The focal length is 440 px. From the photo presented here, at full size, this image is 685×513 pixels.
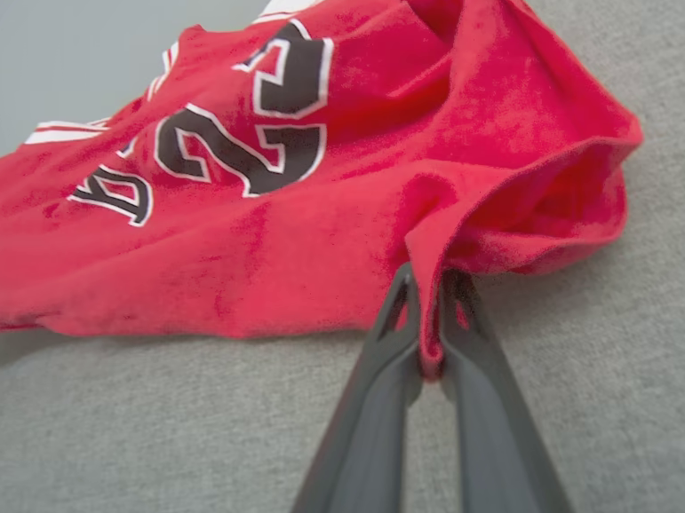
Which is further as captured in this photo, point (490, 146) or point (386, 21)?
point (386, 21)

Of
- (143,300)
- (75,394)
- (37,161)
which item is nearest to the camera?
(143,300)

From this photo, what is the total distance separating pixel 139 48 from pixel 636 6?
76.0cm

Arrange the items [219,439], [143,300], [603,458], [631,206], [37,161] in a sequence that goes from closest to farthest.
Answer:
1. [603,458]
2. [631,206]
3. [219,439]
4. [143,300]
5. [37,161]

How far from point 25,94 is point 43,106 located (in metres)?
0.030

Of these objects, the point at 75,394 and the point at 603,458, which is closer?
the point at 603,458

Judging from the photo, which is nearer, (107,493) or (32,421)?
(107,493)

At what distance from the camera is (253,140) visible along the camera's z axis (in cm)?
18.9

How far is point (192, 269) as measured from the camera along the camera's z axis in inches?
6.52

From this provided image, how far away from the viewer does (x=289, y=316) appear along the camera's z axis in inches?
5.85

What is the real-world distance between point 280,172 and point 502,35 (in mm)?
103

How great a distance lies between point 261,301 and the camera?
15.5 cm

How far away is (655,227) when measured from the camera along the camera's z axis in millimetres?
108

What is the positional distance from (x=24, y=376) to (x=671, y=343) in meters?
0.276

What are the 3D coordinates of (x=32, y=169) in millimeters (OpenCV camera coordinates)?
(-182, -52, 285)

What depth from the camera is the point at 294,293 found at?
5.76 inches

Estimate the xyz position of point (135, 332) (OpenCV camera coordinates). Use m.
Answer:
(-0.081, 0.030, 0.190)

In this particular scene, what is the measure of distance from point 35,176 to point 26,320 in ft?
0.349

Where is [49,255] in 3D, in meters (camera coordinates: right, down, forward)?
(-0.133, -0.001, 0.221)

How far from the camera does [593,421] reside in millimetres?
96

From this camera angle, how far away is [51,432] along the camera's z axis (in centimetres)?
20.2

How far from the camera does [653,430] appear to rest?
3.47 inches

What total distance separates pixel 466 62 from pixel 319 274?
0.083m
